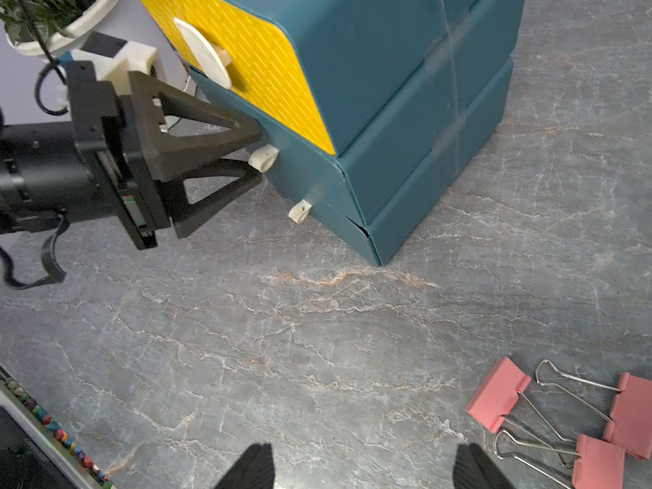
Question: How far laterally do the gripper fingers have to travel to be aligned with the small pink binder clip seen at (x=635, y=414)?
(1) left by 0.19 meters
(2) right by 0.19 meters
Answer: 2

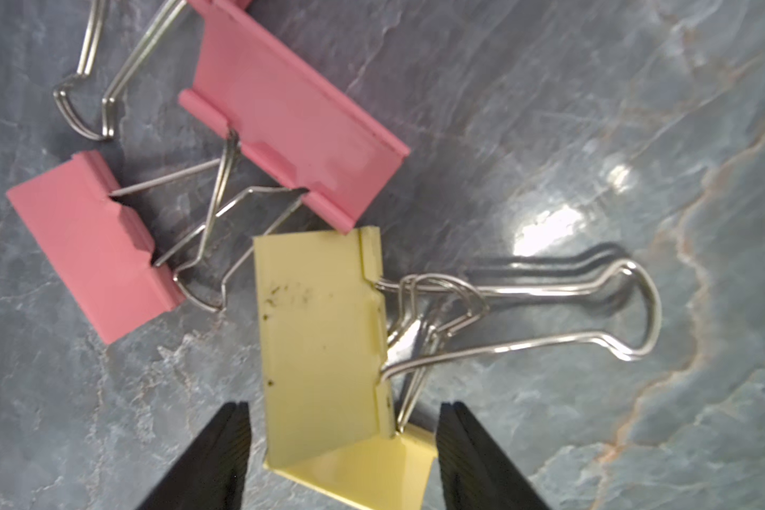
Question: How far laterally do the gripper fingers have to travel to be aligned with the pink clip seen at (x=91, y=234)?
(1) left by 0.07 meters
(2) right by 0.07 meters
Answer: 1

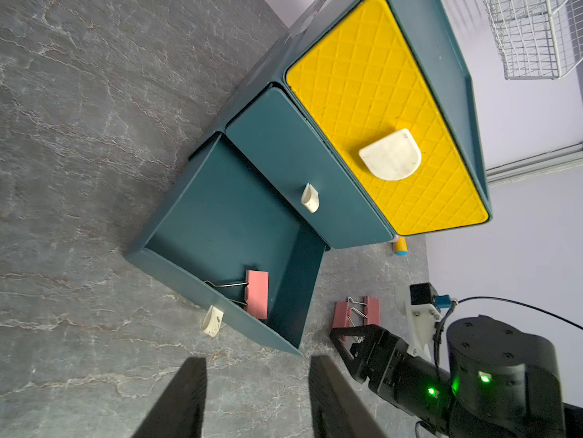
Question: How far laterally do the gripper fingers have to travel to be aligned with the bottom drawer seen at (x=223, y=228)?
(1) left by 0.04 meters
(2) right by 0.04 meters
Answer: 1

